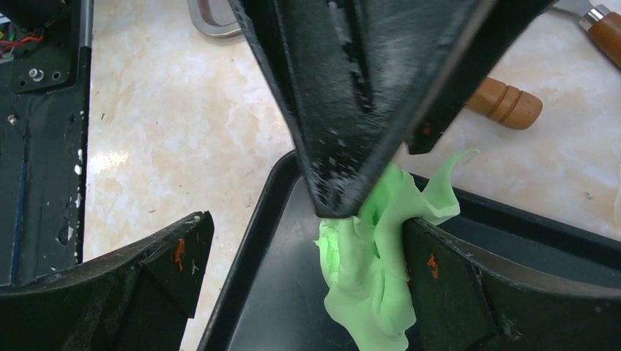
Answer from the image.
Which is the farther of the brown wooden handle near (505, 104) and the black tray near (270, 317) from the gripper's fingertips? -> the brown wooden handle
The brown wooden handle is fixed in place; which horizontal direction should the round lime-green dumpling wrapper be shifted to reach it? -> right
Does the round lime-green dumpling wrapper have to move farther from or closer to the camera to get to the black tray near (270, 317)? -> farther
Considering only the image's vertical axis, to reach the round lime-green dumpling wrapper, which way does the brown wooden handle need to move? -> down
